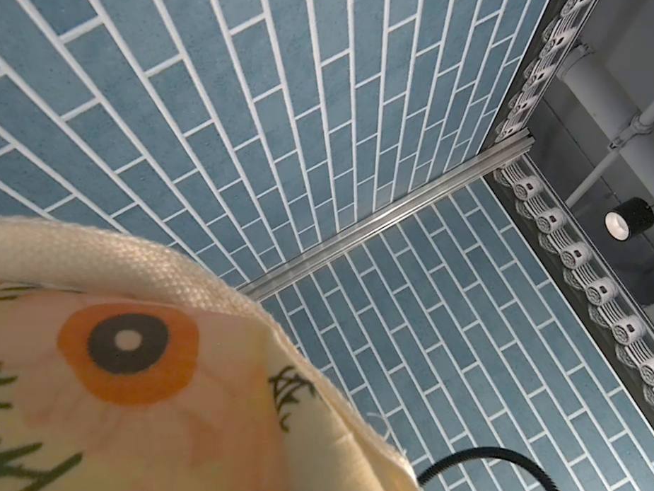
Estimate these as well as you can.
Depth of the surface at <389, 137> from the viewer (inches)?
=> Depth: 28.4 inches.
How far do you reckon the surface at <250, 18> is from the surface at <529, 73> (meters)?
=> About 0.521 meters apart.
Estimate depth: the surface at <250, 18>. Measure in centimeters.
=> Its depth is about 42.6 centimeters.
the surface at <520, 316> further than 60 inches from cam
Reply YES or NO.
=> NO.
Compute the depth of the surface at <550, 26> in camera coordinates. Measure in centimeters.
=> Roughly 68.3 centimeters from the viewpoint.
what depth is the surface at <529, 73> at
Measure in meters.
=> Estimated at 0.771 meters.
